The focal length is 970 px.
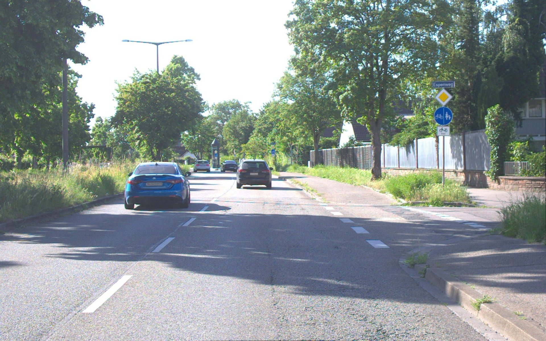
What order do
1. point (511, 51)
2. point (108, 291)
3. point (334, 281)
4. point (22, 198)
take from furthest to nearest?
1. point (511, 51)
2. point (22, 198)
3. point (334, 281)
4. point (108, 291)

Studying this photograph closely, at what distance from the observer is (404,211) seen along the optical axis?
2721cm

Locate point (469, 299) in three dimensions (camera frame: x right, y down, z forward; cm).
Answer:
(204, 135, 1000)

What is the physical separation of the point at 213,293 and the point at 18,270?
13.1 feet

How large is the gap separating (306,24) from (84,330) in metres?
34.6

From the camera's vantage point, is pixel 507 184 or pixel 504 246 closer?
pixel 504 246

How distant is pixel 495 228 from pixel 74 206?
12.8 meters

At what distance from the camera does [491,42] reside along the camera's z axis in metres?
44.7

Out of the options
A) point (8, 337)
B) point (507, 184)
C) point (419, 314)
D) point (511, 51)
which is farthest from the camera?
point (511, 51)

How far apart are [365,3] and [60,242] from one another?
1161 inches

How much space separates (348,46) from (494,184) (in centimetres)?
847

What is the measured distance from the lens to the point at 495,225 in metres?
21.3

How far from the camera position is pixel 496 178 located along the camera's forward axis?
121 ft

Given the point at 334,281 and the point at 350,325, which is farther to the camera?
the point at 334,281

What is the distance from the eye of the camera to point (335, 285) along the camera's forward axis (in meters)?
12.0

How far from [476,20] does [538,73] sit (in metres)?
7.75

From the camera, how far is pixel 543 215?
16.7 meters

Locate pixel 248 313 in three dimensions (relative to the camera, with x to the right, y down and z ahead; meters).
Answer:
(-0.23, 1.46, 9.79)

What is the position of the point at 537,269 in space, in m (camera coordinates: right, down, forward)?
(3.26, 1.25, 11.94)

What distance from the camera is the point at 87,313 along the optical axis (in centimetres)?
998

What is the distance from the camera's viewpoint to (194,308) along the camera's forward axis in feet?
33.6

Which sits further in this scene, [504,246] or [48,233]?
[48,233]

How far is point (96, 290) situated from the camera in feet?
38.2
